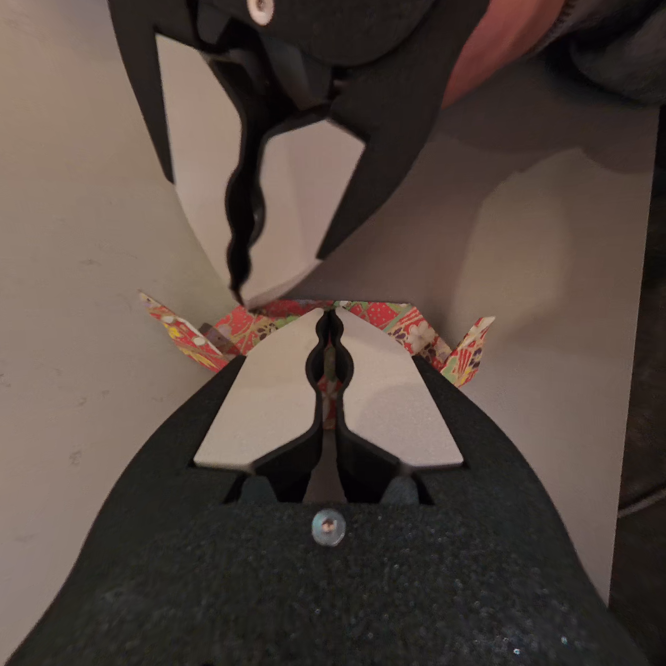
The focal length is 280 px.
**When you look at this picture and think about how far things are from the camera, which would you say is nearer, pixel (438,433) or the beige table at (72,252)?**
Pixel (438,433)

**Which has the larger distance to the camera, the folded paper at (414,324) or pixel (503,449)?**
The folded paper at (414,324)

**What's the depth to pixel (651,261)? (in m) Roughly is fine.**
0.16 metres

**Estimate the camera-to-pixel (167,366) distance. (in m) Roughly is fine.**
0.15 metres

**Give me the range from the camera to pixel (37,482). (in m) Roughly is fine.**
0.14 metres

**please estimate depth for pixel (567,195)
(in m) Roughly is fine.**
0.15 metres

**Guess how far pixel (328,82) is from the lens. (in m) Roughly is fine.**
0.07 metres

